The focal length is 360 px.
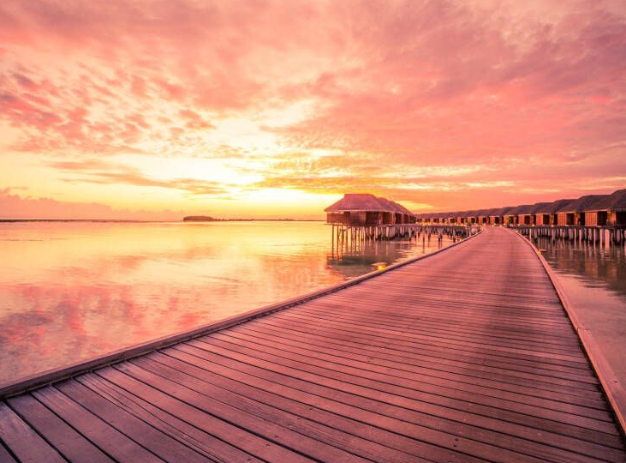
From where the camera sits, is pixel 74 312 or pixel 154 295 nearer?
pixel 74 312

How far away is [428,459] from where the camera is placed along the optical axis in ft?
8.99

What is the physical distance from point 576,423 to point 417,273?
8.65m

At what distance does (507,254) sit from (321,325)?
1482 centimetres

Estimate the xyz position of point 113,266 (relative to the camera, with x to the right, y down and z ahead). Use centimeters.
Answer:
(-1440, 248, 2685)

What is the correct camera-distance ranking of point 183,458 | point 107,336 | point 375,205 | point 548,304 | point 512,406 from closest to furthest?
point 183,458, point 512,406, point 548,304, point 107,336, point 375,205

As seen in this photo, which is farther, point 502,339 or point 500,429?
point 502,339

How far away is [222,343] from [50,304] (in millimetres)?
13692

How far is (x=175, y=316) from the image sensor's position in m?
13.2

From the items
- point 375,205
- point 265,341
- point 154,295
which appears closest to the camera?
point 265,341

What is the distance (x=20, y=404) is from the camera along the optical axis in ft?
11.8

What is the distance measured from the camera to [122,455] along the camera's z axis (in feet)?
9.39

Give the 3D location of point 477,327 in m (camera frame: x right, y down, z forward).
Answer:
(2.77, 1.60, 6.03)

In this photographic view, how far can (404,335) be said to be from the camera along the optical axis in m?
5.62

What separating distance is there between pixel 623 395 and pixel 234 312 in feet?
38.8

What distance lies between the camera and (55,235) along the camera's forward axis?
235 feet

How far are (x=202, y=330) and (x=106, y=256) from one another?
3207 centimetres

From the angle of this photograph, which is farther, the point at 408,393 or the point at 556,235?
the point at 556,235

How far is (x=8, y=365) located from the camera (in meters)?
8.97

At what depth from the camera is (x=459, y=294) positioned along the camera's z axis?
337 inches

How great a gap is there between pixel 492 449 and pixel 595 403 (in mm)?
1483

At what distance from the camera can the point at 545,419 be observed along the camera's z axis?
323cm

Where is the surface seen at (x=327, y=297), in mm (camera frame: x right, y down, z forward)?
(351, 1495, 8222)
